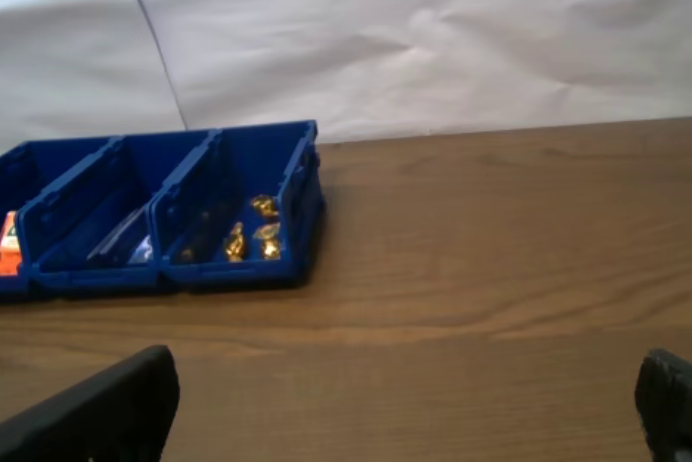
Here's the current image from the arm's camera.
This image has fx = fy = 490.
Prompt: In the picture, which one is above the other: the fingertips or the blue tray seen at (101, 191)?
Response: In the picture, the blue tray seen at (101, 191) is above the fingertips.

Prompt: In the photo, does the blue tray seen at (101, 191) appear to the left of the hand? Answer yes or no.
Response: yes

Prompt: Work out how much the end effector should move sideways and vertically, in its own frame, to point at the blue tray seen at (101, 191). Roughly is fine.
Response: It's 29 centimetres to the left and 12 centimetres down.

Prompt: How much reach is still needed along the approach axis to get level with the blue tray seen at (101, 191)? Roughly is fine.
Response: Roughly 31 centimetres ahead of the tips.

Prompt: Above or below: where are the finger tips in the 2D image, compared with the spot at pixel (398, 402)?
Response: The finger tips appear above the spot at pixel (398, 402) in the 2D image.

